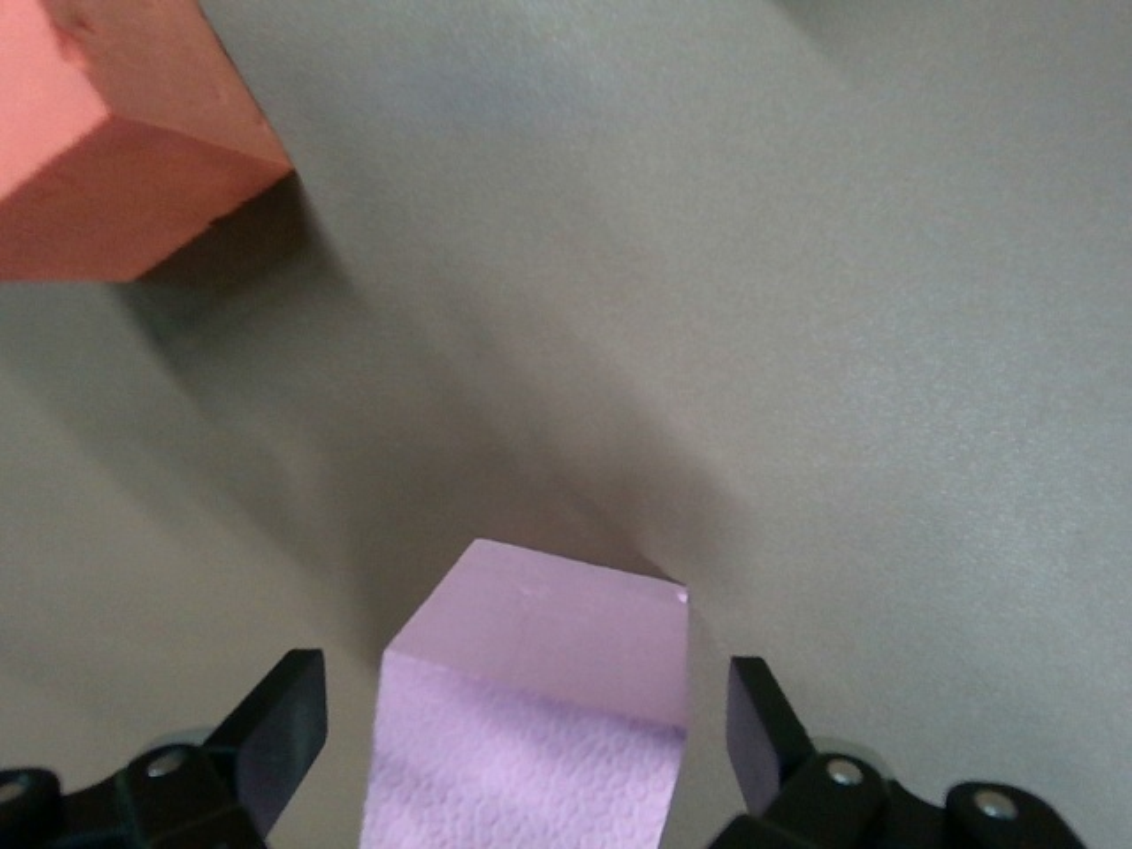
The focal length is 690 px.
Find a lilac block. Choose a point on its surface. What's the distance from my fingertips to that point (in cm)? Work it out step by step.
Where the fingertips would meet: at (528, 691), depth ≈ 16.4 cm
Lilac block: at (533, 697), depth ≈ 12.5 cm
Forward = object depth − fingertip depth = 12.5 − 16.4 = -3.9 cm
Right of the fingertips ≈ 0.3 cm
Down from the fingertips ≈ -1.4 cm
Straight-line distance = √(forward² + right² + down²) = √((-3.9)² + 0.3² + (-1.4)²) = 4.2 cm
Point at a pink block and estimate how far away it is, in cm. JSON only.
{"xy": [135, 137], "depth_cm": 12.7}
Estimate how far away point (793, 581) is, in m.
0.181
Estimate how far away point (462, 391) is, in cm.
18.2
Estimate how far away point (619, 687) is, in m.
0.131
